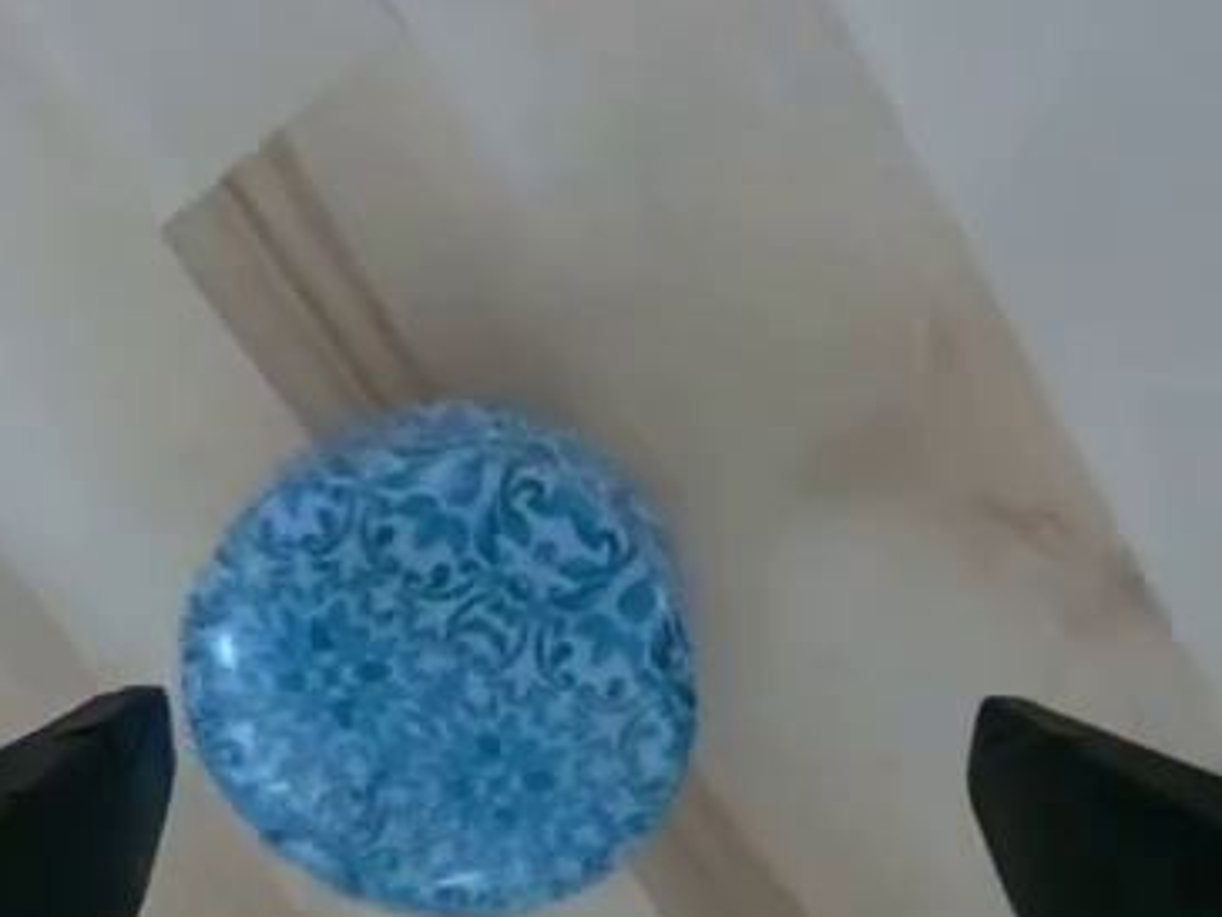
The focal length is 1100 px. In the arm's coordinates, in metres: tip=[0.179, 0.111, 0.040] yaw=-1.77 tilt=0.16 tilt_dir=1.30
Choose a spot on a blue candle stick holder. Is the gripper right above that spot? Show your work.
Blue candle stick holder: pixel (434, 656)
Where the gripper would land: (590, 678)
Gap right in the image ≈ -0.017 m
Gap up in the image ≈ 0.002 m
Image right, in the arm's axes = (cos(yaw), sin(yaw)) = (cos(-1.77), sin(-1.77)) = (-0.198, -0.980)
Image up, in the arm's axes = (-sin(yaw), cos(yaw)) = (0.980, -0.198)
Move = gap right × image right + gap up × image up = -0.017 × (-0.198, -0.980) + 0.002 × (0.980, -0.198) = (0.005, 0.016) m
Goal = tip + move = (0.179, 0.111) + (0.005, 0.016) = (0.184, 0.127) m
Distance to move = √(0.005² + 0.016²) = 0.017 m
Lined up (within 0.02 m)? 0.017 < 0.02, so yes
